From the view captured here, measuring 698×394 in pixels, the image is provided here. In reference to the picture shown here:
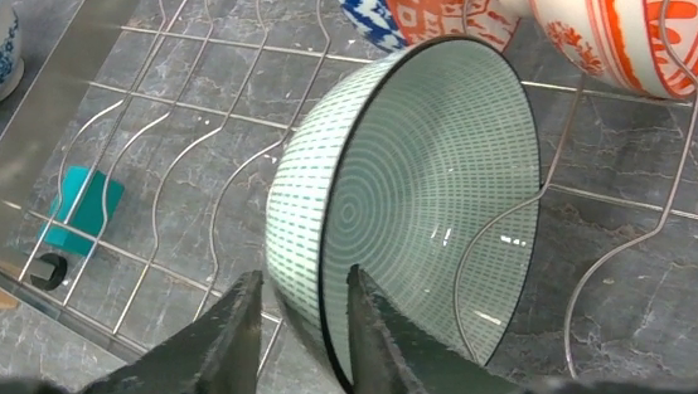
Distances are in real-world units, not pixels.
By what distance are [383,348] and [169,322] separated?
22.4 centimetres

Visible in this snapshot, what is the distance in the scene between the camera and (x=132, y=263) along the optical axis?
1.017 feet

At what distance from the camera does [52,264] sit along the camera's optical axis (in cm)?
31.9

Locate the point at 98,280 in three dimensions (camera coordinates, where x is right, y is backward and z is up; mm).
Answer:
(-150, -314, -50)

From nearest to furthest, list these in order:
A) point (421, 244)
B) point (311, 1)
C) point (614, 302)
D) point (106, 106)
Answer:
point (421, 244) < point (614, 302) < point (311, 1) < point (106, 106)

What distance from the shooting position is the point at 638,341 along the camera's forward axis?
212mm

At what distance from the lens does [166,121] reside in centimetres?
35.0

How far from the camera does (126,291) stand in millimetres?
303

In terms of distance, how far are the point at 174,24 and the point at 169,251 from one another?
178 millimetres

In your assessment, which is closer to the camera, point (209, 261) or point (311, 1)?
point (209, 261)

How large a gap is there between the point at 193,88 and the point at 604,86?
0.24 metres

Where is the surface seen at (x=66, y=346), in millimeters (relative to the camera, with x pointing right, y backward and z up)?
(-165, -301, -87)

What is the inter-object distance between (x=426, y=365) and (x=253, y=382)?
0.05 m

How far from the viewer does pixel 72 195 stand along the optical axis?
0.31 metres

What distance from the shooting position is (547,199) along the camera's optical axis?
247mm

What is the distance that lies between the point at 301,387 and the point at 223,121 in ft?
0.55

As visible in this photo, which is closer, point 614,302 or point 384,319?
point 384,319

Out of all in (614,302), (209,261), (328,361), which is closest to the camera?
(328,361)

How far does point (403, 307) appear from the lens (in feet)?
0.61

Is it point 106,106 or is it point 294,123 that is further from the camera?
point 106,106

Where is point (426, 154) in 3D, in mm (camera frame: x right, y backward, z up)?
(26, -187, 14)

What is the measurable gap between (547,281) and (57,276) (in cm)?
27.8

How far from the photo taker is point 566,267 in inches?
9.14
